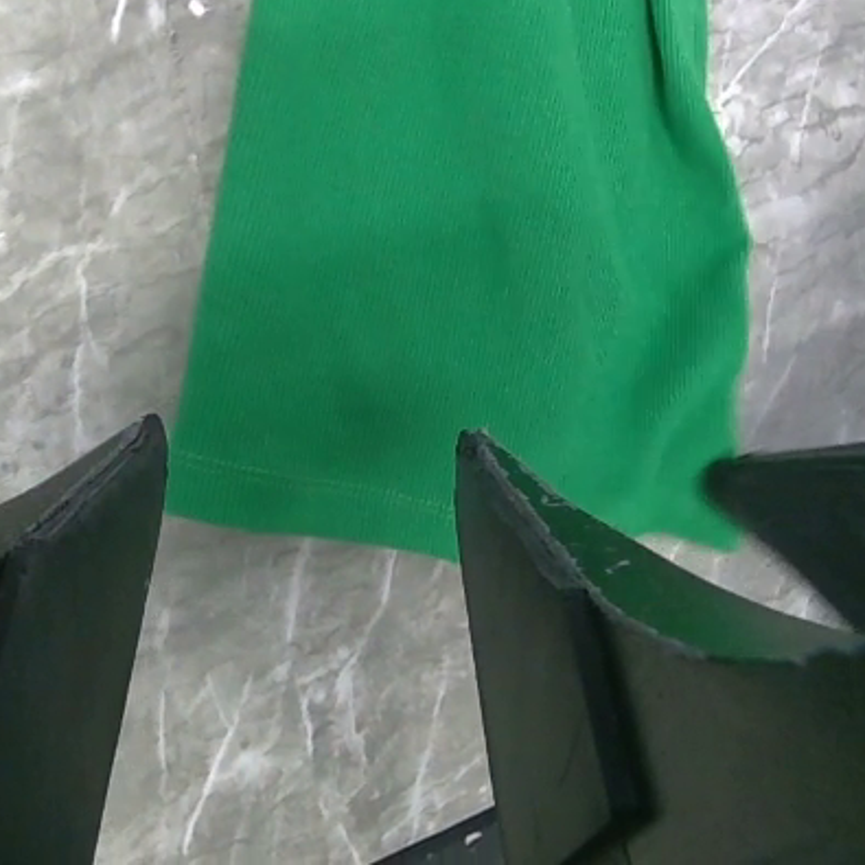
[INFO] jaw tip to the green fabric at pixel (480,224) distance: 4.6 in
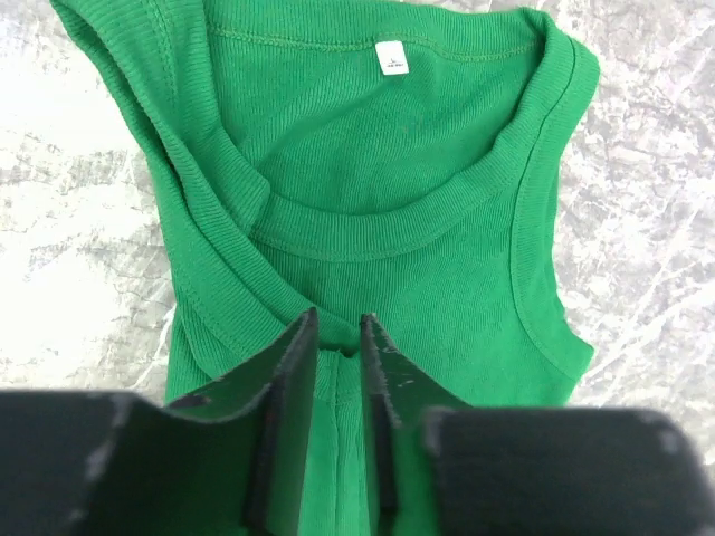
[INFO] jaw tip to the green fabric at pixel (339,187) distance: 3.4 in
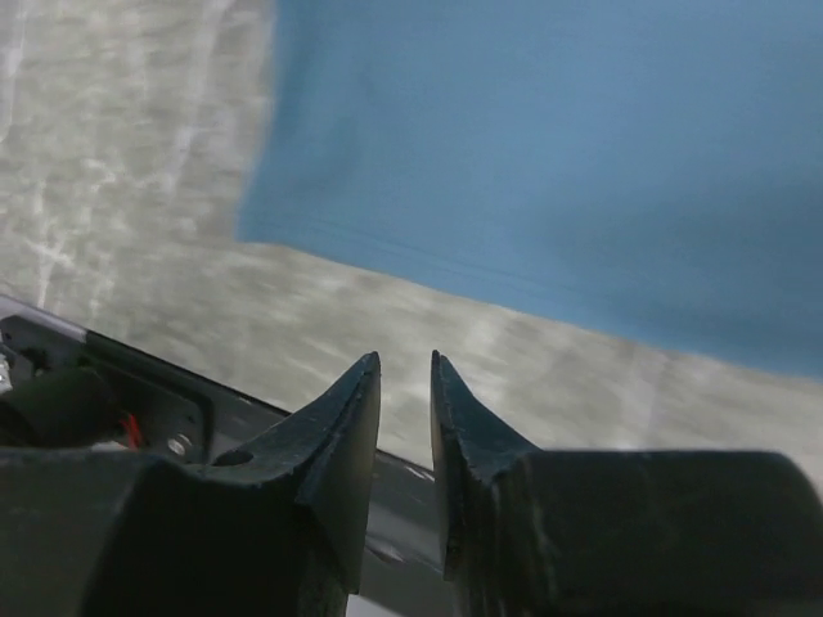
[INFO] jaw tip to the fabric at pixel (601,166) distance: 4.9 in
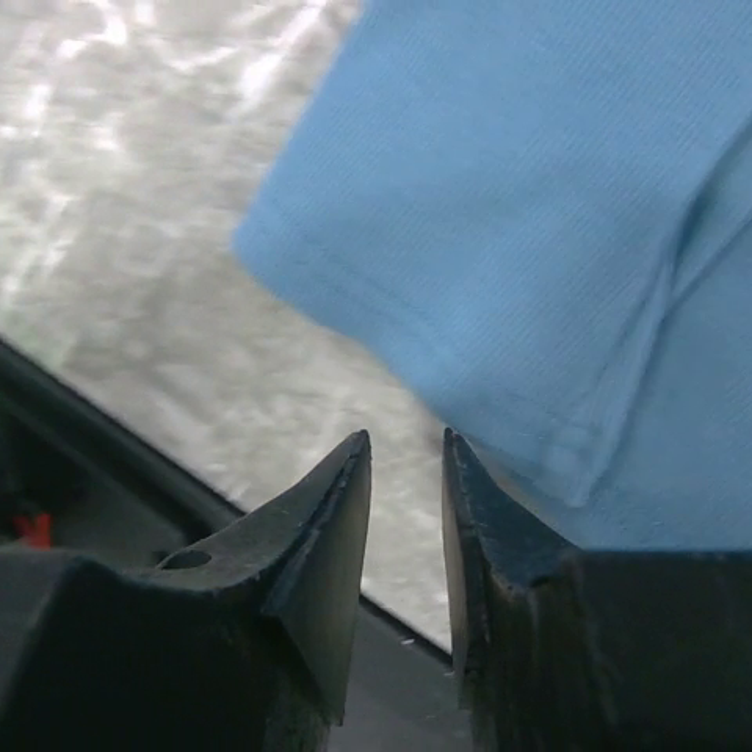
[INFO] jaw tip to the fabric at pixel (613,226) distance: 2.8 in
